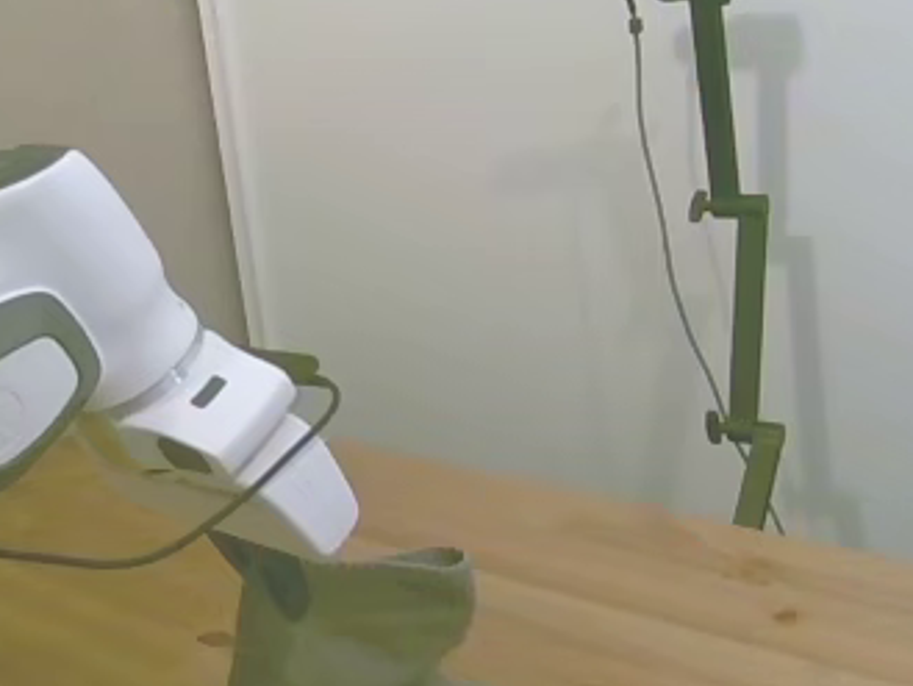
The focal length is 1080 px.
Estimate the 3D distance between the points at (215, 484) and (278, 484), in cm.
6.5
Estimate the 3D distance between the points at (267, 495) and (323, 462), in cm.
3.8
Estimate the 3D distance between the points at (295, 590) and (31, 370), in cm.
27.5
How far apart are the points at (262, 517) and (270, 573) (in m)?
0.09
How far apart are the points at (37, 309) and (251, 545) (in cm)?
22.6
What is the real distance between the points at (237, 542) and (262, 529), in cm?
6.6
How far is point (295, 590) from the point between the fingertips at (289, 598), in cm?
1.5
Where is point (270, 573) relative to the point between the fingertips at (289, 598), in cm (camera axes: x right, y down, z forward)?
-1.1, -2.6, -3.7
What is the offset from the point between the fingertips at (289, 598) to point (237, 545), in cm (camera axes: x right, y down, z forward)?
-3.2, -4.4, -3.9
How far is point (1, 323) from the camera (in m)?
0.49
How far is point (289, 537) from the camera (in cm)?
58.7
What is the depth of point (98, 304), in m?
0.53
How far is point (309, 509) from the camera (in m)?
0.57
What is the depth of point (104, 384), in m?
0.55
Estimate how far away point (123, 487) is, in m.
0.69
